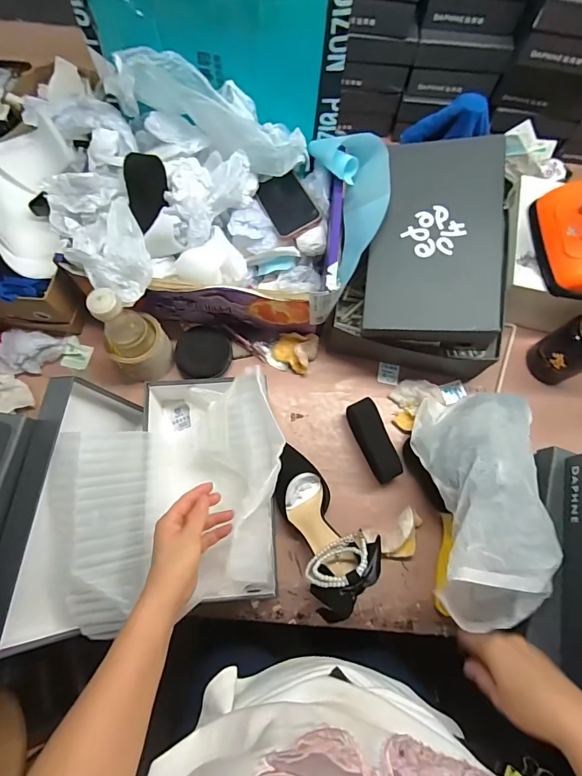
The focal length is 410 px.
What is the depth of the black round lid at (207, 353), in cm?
68.7
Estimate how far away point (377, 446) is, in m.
0.612
